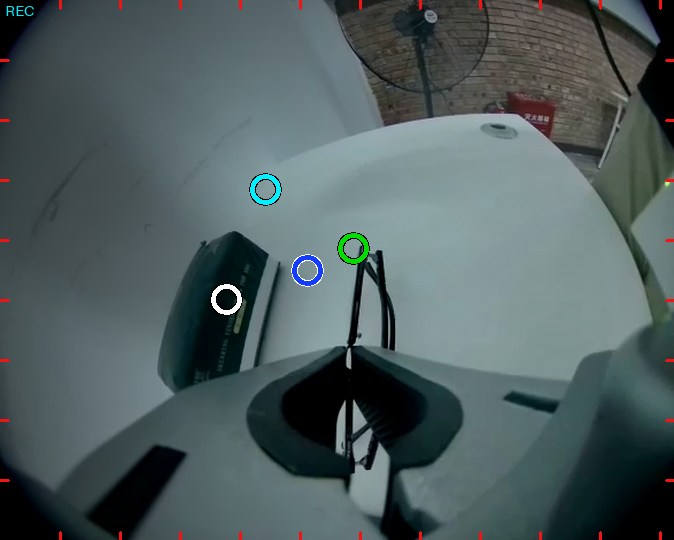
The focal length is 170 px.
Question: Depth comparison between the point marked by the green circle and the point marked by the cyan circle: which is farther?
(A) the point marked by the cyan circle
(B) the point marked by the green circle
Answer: (A) the point marked by the cyan circle

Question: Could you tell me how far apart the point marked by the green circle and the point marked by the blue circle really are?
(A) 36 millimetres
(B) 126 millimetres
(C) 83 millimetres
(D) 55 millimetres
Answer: (D) 55 millimetres

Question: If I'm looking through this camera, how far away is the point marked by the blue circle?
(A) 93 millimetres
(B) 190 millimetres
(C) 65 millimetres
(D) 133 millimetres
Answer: (B) 190 millimetres

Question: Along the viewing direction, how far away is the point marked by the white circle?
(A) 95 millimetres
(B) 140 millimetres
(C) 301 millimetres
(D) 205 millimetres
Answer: (B) 140 millimetres

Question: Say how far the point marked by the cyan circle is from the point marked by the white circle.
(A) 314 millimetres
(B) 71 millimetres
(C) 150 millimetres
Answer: (A) 314 millimetres

